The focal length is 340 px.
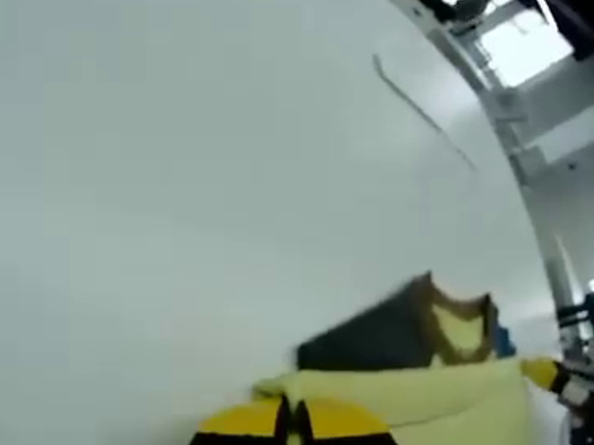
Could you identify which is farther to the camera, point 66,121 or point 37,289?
point 66,121

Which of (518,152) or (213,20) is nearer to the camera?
(213,20)

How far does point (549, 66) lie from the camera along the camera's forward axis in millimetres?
4395

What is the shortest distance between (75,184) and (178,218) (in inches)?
1.64

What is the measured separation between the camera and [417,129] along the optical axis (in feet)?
1.191

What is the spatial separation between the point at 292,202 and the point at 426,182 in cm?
18.7

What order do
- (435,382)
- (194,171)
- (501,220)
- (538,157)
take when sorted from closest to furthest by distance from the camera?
(194,171)
(435,382)
(501,220)
(538,157)

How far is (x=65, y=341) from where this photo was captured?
0.262 feet

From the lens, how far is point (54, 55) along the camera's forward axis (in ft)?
0.365

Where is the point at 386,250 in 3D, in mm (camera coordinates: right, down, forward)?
(56, 17, 211)

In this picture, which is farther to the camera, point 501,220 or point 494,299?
point 501,220

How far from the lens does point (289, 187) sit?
6.86 inches

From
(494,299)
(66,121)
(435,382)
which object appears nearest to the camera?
(66,121)

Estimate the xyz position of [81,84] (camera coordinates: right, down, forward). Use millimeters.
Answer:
(-91, -61, 117)

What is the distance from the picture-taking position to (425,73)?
0.560 meters

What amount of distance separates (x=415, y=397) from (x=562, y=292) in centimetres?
224.1

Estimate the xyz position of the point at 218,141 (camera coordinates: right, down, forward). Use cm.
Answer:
(-3.6, -3.9, 15.5)

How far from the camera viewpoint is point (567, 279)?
1.661 metres

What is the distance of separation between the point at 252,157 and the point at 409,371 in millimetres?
136

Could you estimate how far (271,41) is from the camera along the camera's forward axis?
9.18 inches

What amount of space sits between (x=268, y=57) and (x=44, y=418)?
235mm

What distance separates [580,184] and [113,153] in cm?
547.9

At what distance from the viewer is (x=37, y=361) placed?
71 millimetres
